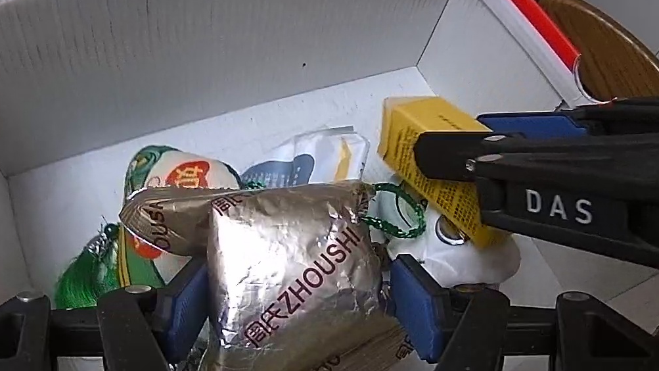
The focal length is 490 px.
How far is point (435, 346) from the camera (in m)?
0.097
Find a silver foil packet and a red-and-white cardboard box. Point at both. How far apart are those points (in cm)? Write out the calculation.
Silver foil packet: pixel (295, 268), depth ~ 13.5 cm
Red-and-white cardboard box: pixel (218, 54), depth ~ 24.5 cm
Gap in the image plane ~ 9.0 cm
Depth gap = 24.5 - 13.5 = 11.0 cm
Straight-line distance = sqrt(gap in the image plane**2 + depth gap**2) = sqrt(9.0**2 + 11.0**2) = 14.2 cm
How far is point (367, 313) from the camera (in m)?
0.137
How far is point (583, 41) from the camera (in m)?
0.427
